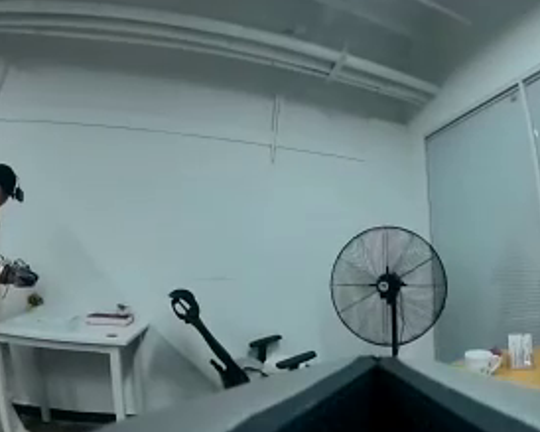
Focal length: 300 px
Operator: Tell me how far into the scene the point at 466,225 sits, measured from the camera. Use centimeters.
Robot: Somewhere near 179.8cm.
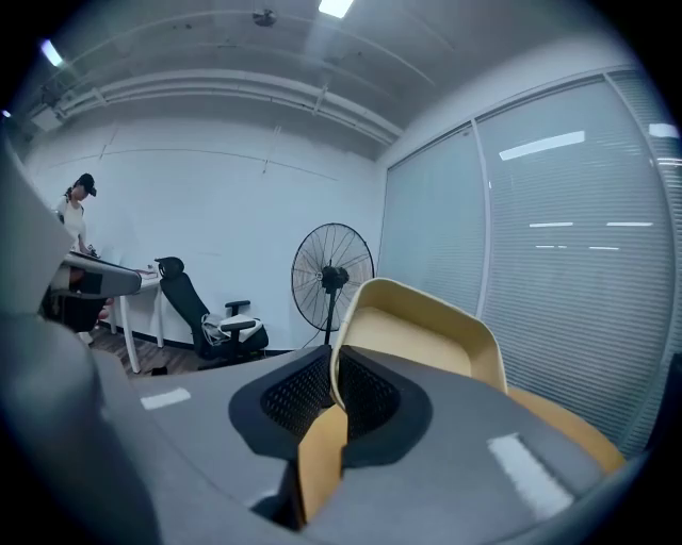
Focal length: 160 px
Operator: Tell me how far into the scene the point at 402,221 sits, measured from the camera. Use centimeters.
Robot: Somewhere near 140.2cm.
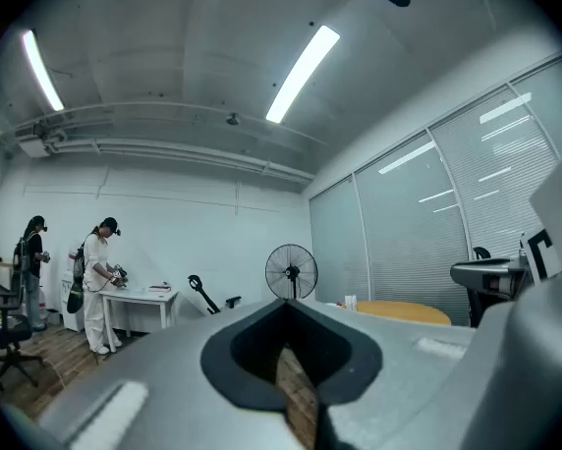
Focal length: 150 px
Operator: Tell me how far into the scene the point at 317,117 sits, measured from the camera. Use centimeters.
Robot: Somewhere near 214.8cm.
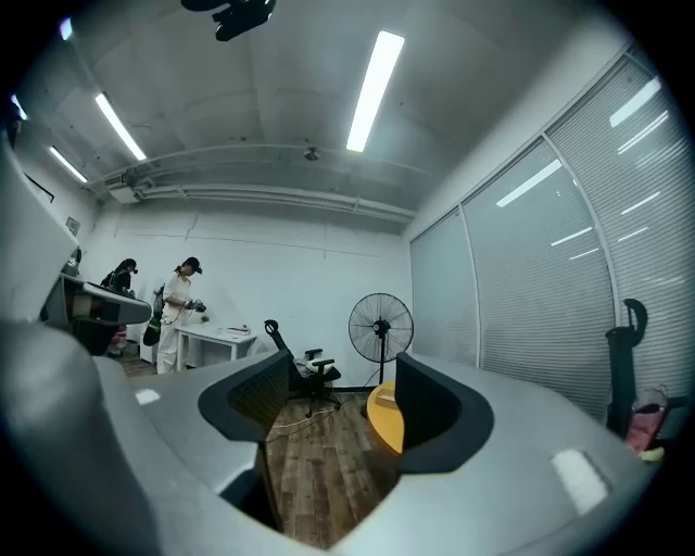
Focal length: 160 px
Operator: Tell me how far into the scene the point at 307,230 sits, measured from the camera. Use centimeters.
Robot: Somewhere near 246.8cm.
